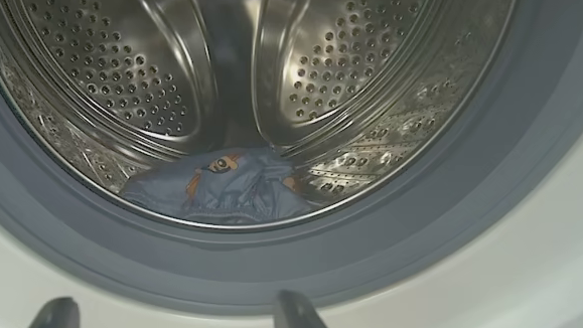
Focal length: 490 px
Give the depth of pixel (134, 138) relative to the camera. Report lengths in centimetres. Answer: 57.7cm
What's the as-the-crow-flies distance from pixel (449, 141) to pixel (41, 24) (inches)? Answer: 17.1in
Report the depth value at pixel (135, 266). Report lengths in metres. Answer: 0.261m
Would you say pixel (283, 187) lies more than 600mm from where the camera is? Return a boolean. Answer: false
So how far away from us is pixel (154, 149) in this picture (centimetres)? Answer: 58.3cm
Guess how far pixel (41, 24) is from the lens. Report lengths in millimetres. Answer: 517mm
